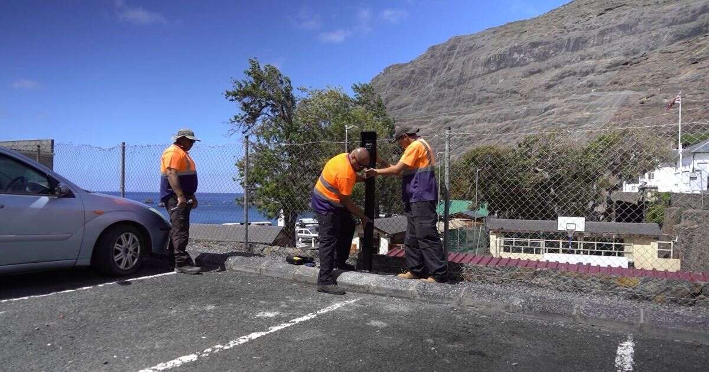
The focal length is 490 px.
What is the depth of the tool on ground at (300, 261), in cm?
673.0
